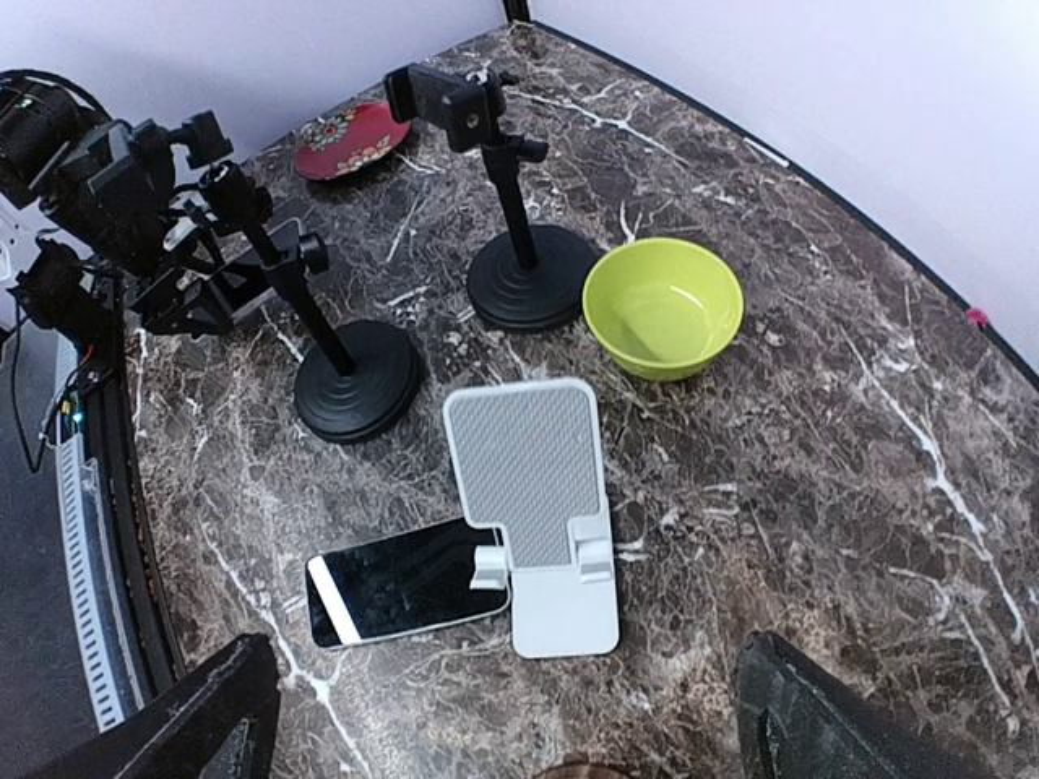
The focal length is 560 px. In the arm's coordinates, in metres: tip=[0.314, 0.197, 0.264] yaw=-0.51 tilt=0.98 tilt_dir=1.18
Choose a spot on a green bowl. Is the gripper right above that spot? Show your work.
Green bowl: at (661, 301)
Spot straight below the gripper: (581, 679)
Error right in the picture ≈ 0.079 m
Error up in the picture ≈ 0.266 m
Picture right, in the arm's axes = (cos(yaw), sin(yaw)) = (cos(-0.51), sin(-0.51)) = (0.873, -0.488)
Picture up, in the arm's axes = (-sin(yaw), cos(yaw)) = (0.488, 0.873)
Move = error right · picture right + error up · picture up = 0.079 · (0.873, -0.488) + 0.266 · (0.488, 0.873) = (0.199, 0.194) m
Goal = tip + move = (0.314, 0.197) + (0.199, 0.194) = (0.513, 0.391) m
Distance to move = √(0.199² + 0.194²) = 0.278 m
Lined up (within 0.02 m)? 0.278 ≥ 0.02, so no
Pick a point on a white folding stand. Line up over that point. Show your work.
White folding stand: at (525, 442)
Spot straight below the gripper: (581, 679)
Error right in the picture ≈ -0.013 m
Error up in the picture ≈ 0.098 m
Picture right, in the arm's axes = (cos(yaw), sin(yaw)) = (cos(-0.51), sin(-0.51)) = (0.873, -0.488)
Picture up, in the arm's axes = (-sin(yaw), cos(yaw)) = (0.488, 0.873)
Move = error right · picture right + error up · picture up = -0.013 · (0.873, -0.488) + 0.098 · (0.488, 0.873) = (0.036, 0.092) m
Goal = tip + move = (0.314, 0.197) + (0.036, 0.092) = (0.350, 0.289) m
Distance to move = √(0.036² + 0.092²) = 0.099 m
Already lined up (within 0.02 m)? 0.099 ≥ 0.02, so no
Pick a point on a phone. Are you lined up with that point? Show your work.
Phone: at (398, 585)
Spot straight below the gripper: (581, 679)
Error right in the picture ≈ -0.120 m
Error up in the picture ≈ 0.063 m
Picture right, in the arm's axes = (cos(yaw), sin(yaw)) = (cos(-0.51), sin(-0.51)) = (0.873, -0.488)
Picture up, in the arm's axes = (-sin(yaw), cos(yaw)) = (0.488, 0.873)
Move = error right · picture right + error up · picture up = -0.120 · (0.873, -0.488) + 0.063 · (0.488, 0.873) = (-0.074, 0.114) m
Goal = tip + move = (0.314, 0.197) + (-0.074, 0.114) = (0.240, 0.311) m
Distance to move = √((-0.074)² + 0.114²) = 0.136 m
Lined up (within 0.02 m)? 0.136 ≥ 0.02, so no
